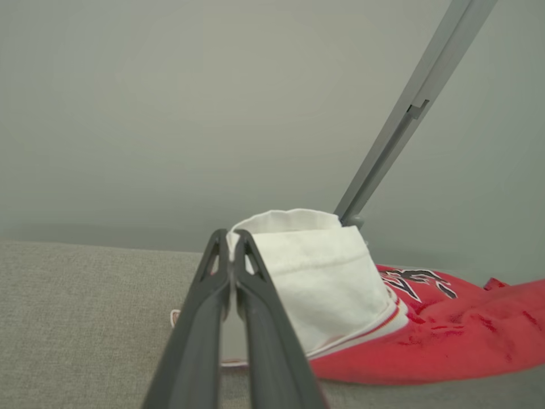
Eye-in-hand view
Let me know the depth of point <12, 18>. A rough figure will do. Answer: 31 cm
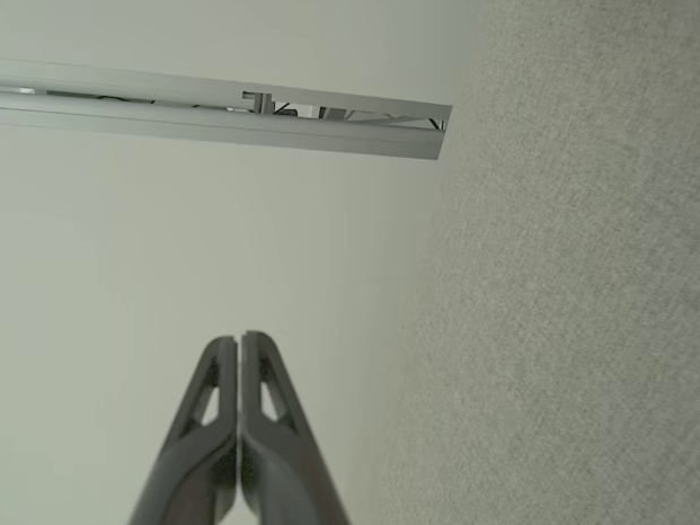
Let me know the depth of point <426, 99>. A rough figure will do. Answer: 72 cm
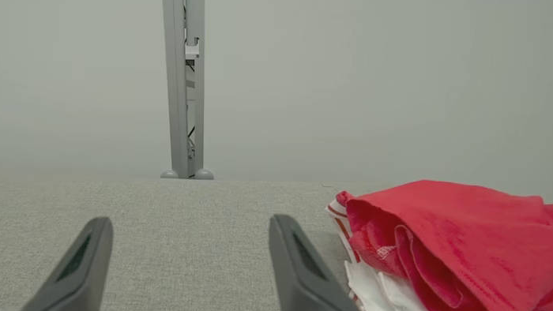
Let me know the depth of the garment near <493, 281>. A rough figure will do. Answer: 25 cm
